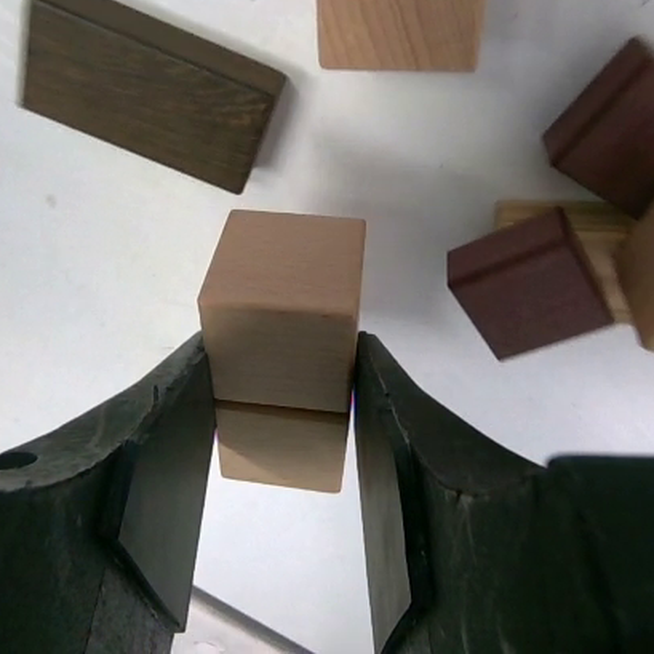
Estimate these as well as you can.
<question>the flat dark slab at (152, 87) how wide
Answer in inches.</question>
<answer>Probably around 1.2 in.</answer>
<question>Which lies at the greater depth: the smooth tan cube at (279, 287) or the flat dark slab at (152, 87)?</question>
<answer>The flat dark slab, I'd say.</answer>
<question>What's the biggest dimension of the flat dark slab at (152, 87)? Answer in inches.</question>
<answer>2.3 in or so.</answer>
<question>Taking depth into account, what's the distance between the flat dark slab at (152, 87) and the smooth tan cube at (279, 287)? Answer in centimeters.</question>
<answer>I get 6.0 cm.</answer>
